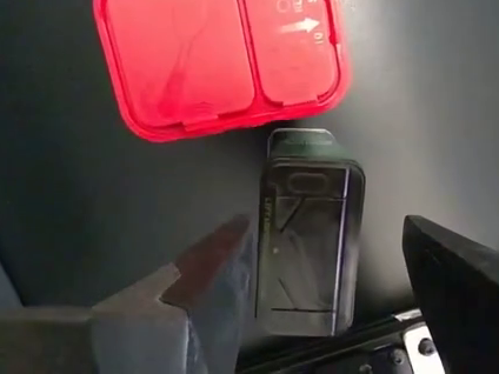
Would you say the dark tin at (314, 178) is less than 0.03m from the gripper's fingertips? Reply YES or NO.
Answer: YES.
how far in front of the tool tip is the red box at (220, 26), along the approach
Reply in plain English.
Answer: That'd be 0.008m.
which direction should the robot hand go, and how much, to face the red box straight on
Reply in plain English.
Answer: Move 0.029m left and 0.055m up to align with the red box.
